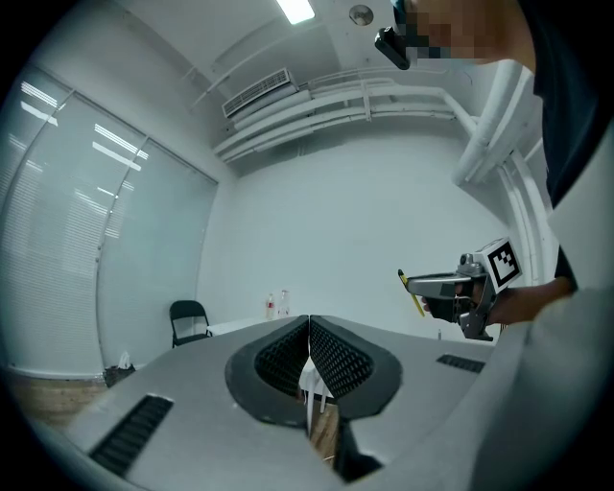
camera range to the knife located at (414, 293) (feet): 0.7
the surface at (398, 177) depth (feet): 3.9
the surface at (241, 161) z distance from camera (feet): 7.4
